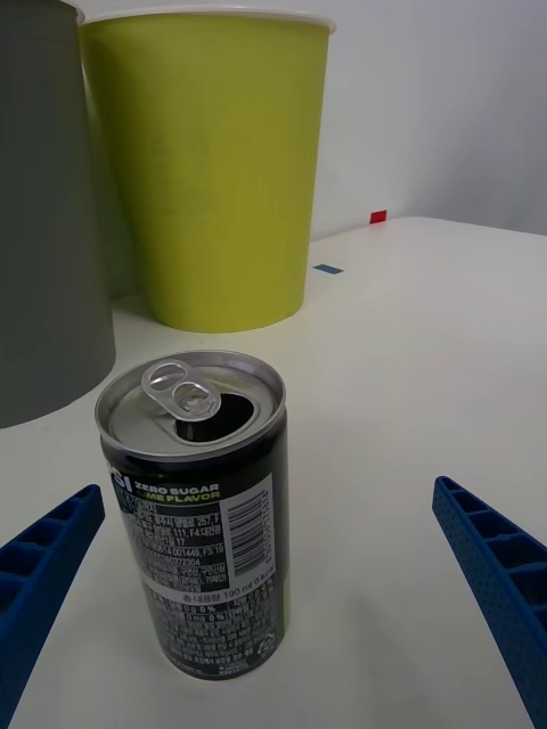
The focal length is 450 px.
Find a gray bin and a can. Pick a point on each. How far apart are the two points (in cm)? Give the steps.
Gray bin: at (56, 320), depth: about 28.6 cm
Can: at (198, 469), depth: about 10.4 cm
Gap across the image: about 13.3 cm
Depth gap = 28.6 - 10.4 = 18.2 cm
Straight-line distance = sqrt(gap across the image^2 + depth gap^2) = sqrt(13.3^2 + 18.2^2) = 22.5 cm
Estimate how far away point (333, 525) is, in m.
0.211
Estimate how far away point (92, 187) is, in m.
0.300
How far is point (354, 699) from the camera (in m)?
0.147
